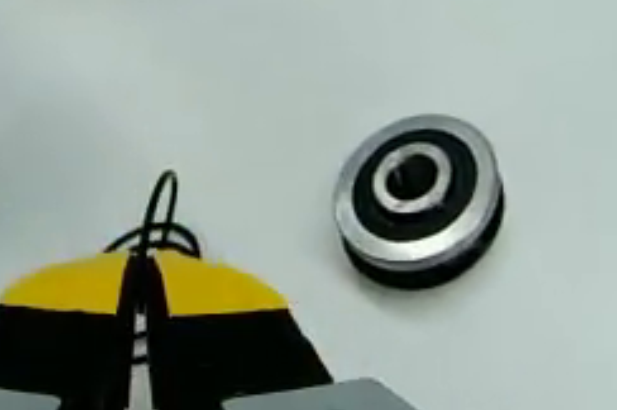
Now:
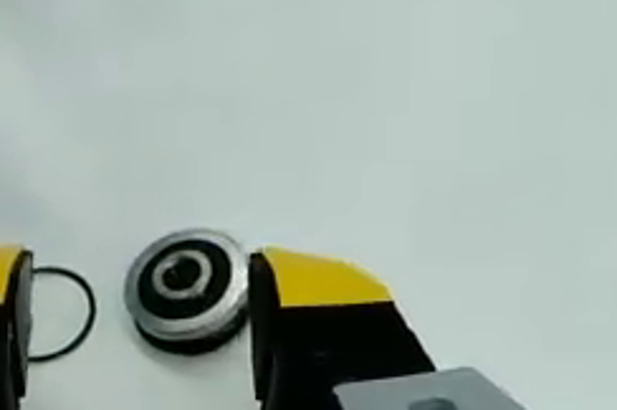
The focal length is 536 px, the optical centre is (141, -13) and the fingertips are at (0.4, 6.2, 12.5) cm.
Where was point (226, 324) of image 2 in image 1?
[477, 235]
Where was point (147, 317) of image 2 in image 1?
[368, 239]
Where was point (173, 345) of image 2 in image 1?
[404, 276]
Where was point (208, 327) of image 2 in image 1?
[456, 247]
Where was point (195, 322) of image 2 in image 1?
[436, 242]
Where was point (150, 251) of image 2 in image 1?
[364, 150]
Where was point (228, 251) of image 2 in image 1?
[470, 143]
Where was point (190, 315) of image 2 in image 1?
[427, 232]
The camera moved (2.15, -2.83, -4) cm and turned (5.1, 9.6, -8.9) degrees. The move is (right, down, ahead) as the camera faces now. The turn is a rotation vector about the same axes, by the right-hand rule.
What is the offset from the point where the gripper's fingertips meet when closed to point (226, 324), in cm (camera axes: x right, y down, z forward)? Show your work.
In image 1: (477, 235)
Lens distortion: too large to triangulate
Estimated depth ≈ 13.5 cm
Right of the camera ≈ 2.5 cm
Down from the camera ≈ 10.0 cm
Offset = (right, down, depth) - fingertips = (2.5, 10.0, 13.5) - (0.4, 6.2, 12.5) = (2.1, 3.8, 1.0) cm
Would closing now pinch that exact spot? no
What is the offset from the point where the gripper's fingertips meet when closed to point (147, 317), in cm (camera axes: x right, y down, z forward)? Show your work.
In image 1: (368, 239)
Lens distortion: too large to triangulate
Estimated depth ≈ 14.2 cm
Right of the camera ≈ 0.2 cm
Down from the camera ≈ 10.1 cm
Offset = (right, down, depth) - fingertips = (0.2, 10.1, 14.2) - (0.4, 6.2, 12.5) = (-0.2, 3.9, 1.7) cm
Would closing now pinch that exact spot? no
